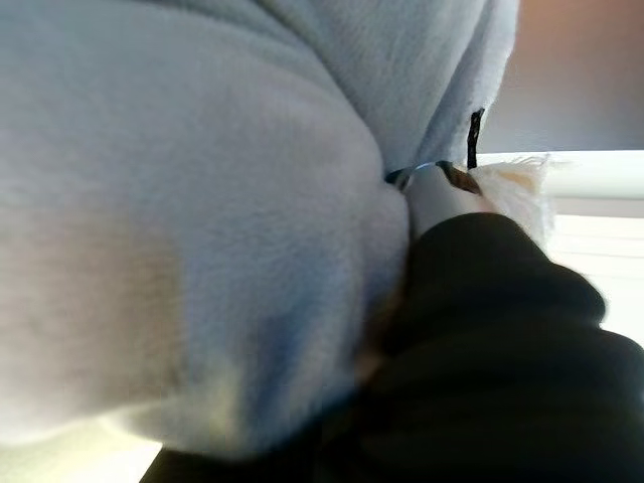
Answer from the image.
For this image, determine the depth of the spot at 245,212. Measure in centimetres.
6.0 centimetres
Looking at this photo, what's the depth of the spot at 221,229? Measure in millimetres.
58 millimetres
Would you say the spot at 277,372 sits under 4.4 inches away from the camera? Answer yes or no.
yes
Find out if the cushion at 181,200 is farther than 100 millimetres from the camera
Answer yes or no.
no
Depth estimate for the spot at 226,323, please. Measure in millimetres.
58 millimetres
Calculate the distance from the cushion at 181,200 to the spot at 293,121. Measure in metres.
0.028 metres
